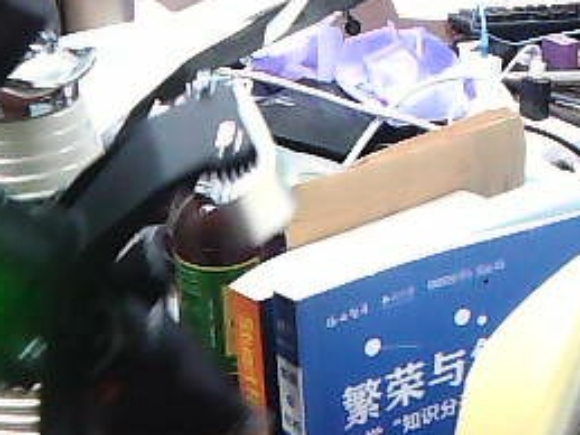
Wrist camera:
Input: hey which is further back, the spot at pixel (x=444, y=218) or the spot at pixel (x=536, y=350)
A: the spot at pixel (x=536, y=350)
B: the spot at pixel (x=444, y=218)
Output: B: the spot at pixel (x=444, y=218)
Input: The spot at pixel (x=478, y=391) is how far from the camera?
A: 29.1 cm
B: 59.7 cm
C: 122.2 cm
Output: A: 29.1 cm
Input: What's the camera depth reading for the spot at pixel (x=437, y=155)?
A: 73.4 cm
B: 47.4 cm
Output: B: 47.4 cm
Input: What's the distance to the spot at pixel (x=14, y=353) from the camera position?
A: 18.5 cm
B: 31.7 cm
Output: B: 31.7 cm
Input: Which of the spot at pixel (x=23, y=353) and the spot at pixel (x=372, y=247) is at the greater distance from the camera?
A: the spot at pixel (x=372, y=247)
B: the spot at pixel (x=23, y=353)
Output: A: the spot at pixel (x=372, y=247)
